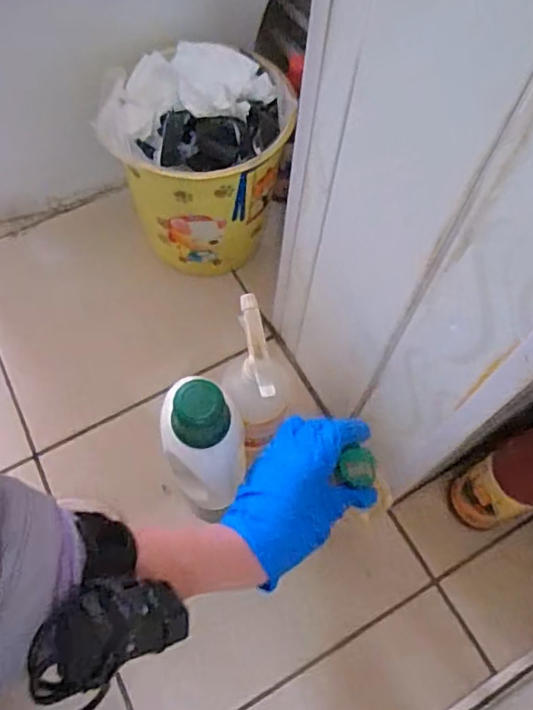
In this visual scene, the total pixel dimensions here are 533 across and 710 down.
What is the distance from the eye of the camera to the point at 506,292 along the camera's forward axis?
34.7 cm

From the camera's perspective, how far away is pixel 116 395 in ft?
2.760

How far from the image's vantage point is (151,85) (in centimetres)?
65.5

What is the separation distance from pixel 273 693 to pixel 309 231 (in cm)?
46.7

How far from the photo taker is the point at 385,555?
716 millimetres

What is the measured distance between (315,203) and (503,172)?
0.256 metres

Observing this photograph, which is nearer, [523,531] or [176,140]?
[176,140]

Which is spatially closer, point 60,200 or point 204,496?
point 204,496

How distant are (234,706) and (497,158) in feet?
1.912

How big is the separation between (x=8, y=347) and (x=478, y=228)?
702 mm

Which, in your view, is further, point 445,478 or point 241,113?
point 445,478

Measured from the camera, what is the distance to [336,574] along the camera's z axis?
704 mm

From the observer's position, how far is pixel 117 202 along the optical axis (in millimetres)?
915

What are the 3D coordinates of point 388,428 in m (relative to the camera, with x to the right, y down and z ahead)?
(0.113, 0.065, 0.590)

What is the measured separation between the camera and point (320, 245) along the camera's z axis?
1.935 ft

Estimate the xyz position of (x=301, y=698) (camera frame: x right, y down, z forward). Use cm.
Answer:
(3.2, 33.8, 64.6)

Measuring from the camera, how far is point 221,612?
0.675 meters

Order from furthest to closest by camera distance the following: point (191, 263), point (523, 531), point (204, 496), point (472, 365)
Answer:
point (191, 263)
point (523, 531)
point (204, 496)
point (472, 365)

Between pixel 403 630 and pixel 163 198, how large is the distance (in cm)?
54.3

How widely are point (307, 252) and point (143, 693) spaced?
18.70 inches

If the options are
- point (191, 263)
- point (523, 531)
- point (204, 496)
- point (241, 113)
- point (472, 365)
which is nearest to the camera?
point (472, 365)

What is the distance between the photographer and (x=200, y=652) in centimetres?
65.8

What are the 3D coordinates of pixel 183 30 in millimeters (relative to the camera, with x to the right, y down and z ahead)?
(-106, -415, 706)
